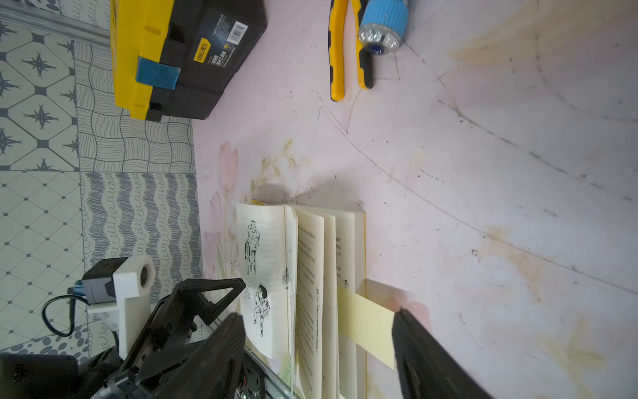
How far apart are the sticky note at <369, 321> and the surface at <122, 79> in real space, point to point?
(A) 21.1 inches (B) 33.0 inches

(A) 21.1 inches

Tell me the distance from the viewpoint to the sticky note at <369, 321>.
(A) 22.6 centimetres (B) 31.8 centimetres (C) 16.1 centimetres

(A) 22.6 centimetres

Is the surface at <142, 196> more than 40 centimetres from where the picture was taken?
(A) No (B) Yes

(B) Yes

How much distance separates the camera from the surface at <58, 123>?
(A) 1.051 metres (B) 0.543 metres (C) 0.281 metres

(B) 0.543 metres

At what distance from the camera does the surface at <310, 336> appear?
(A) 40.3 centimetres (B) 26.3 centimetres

(B) 26.3 centimetres

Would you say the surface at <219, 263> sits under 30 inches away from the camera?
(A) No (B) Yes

(B) Yes

